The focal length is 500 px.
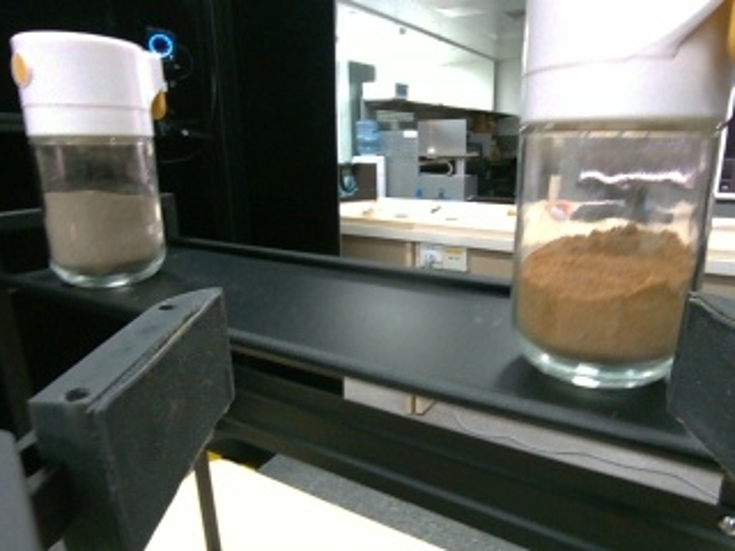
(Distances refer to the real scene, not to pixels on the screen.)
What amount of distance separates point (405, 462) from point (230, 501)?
0.323 meters

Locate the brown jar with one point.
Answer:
(605, 230)

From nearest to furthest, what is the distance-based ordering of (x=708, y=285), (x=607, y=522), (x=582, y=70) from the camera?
(x=582, y=70)
(x=607, y=522)
(x=708, y=285)

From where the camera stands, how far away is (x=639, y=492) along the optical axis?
0.195 metres

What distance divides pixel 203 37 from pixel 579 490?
4.549 feet

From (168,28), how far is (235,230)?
0.523m

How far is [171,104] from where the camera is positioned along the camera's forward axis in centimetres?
128.3

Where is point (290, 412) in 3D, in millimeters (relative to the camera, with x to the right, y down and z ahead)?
(-45, 81, 301)

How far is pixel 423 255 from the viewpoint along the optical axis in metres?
1.563

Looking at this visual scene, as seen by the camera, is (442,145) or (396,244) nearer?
(396,244)

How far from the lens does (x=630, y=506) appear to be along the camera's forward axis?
199 mm

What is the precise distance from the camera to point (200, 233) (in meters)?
1.415

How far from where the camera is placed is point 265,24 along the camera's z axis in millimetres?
1401

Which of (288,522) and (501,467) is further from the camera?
(288,522)

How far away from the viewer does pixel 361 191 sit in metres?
2.110

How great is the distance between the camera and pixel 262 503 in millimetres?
505

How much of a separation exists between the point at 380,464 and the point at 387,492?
0.055 feet

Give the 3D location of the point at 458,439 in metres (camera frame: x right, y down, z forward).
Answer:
(0.044, 0.079, 0.238)
